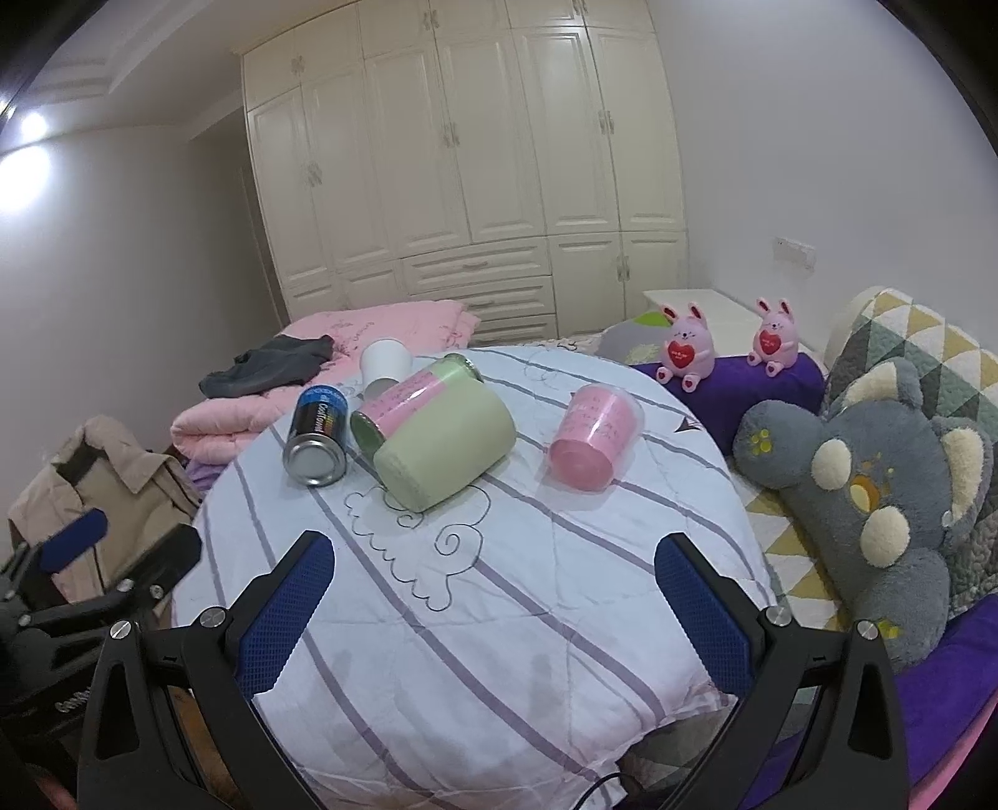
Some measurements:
1. If this photo were placed immediately to the right of another photo, would the blue can @ (313, 451) be closer to the join than to this photo's outer edge?
Yes.
2. Would the pink cup @ (604, 420) have to shift right in the image to move horizontally toward the blue can @ (313, 451)?
No.
